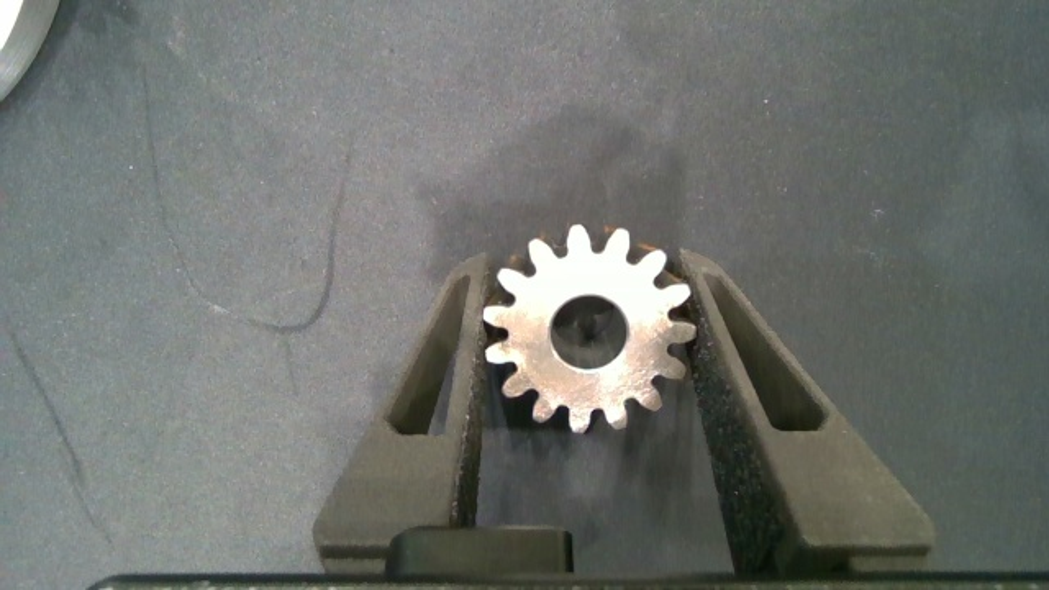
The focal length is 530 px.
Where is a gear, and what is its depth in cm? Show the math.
Position in the image: (584, 279)
Edges: (509, 331), (689, 323)
Apparent span = √((689 − 509)² + (331 − 323)²) = 180 px
Real span ≈ 3.5 cm
Depth = focal length × real span / apparent span = 530 × 3.5 / 180 = 10.3 cm
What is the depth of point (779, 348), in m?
0.088
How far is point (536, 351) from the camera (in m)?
0.105
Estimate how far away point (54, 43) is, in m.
0.123
